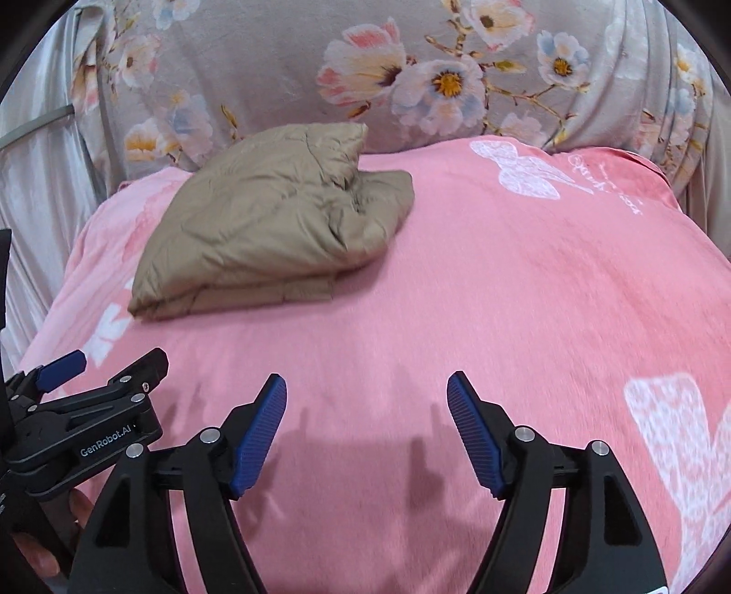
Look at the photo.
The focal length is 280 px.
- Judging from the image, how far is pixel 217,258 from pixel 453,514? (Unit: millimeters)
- ~223 millimeters
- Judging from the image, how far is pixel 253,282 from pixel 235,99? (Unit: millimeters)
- ~516 millimeters
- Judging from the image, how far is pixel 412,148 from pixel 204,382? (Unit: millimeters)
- ~617 millimeters
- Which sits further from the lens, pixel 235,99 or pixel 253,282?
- Pixel 235,99
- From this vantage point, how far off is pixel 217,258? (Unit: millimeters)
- ~189 millimeters
